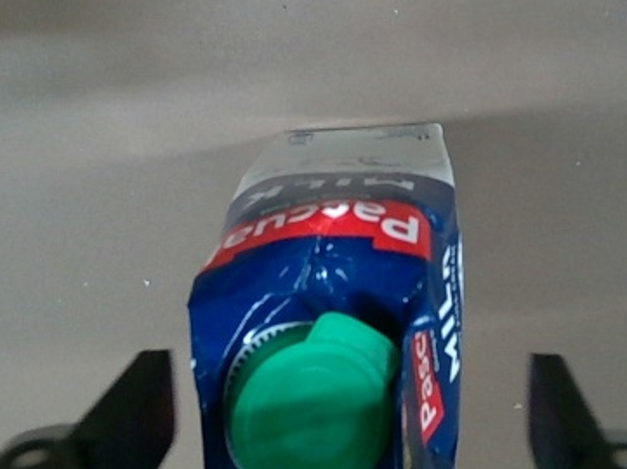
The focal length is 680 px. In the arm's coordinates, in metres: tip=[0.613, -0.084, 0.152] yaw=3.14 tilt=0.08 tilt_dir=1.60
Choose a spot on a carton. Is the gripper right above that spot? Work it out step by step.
Carton: pixel (355, 244)
Where the gripper would land: (350, 399)
Offset right in the picture ≈ 0.004 m
Offset up in the picture ≈ 0.045 m
Picture right, in the arm's axes = (cos(yaw), sin(yaw)) = (cos(3.14), sin(3.14)) = (-1.000, 0.002)
Picture up, in the arm's axes = (-sin(yaw), cos(yaw)) = (-0.002, -1.000)
Move = offset right · picture right + offset up · picture up = 0.004 · (-1.000, 0.002) + 0.045 · (-0.002, -1.000) = (-0.004, -0.045) m
Target = tip + move = (0.613, -0.084) + (-0.004, -0.045) = (0.609, -0.129) m
Length of the move = √((-0.004)² + (-0.045)²) = 0.045 m
Lined up (within 0.02 m)? 0.045 ≥ 0.02, so no
